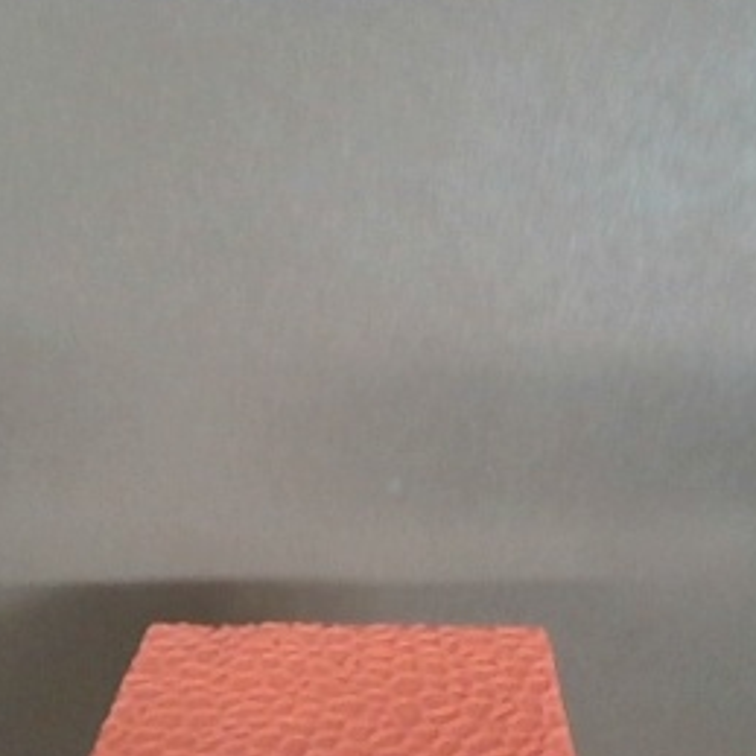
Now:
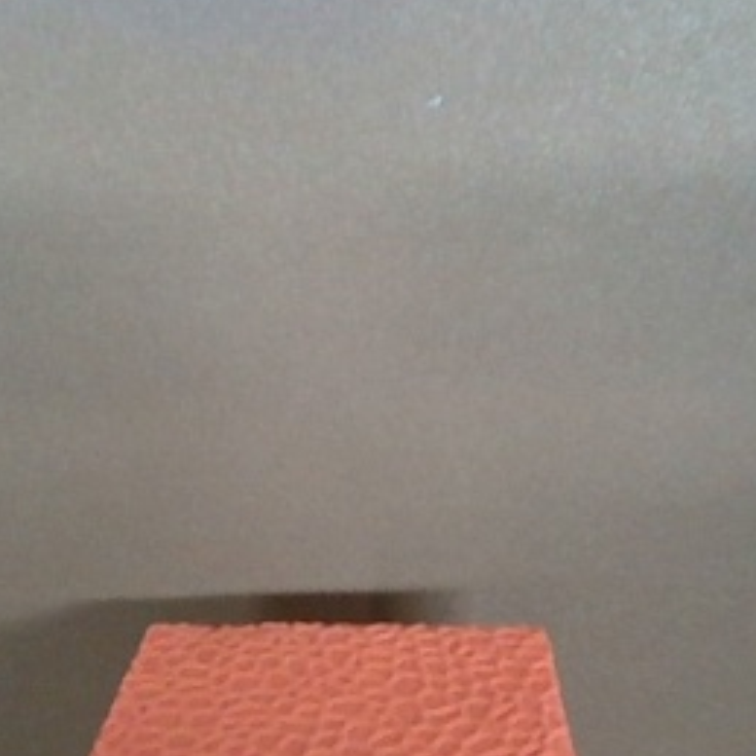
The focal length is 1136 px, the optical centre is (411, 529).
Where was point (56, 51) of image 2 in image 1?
[116, 455]
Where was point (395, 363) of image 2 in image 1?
hidden
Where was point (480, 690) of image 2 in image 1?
moved
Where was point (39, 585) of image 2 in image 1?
out of view
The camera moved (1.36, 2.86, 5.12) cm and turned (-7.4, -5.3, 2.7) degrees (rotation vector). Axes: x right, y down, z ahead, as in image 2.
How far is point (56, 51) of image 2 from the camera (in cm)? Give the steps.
Match in image 1: (116, 455)
Lens distortion: small
Corrected for the turn = (116, 455) rotated by (7.4, 5.3, -2.7) degrees = (216, 320)
Shift in y = 320 − 51 = 269 px
Pixels from centre = 320 − 529 = -209 px
Depth = (focal length × move down − pixels from centre × move ahead) ÷ shift = (1136 × 2.86 − (-209) × 5.12) ÷ 269 = (3248.96 − (-1070.08)) ÷ 269 = 4319.04 ÷ 269 = 16.1 cm
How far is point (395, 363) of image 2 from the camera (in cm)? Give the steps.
Match in image 1: hidden, so can't triangulate
Estimated depth ≈ 17.9 cm
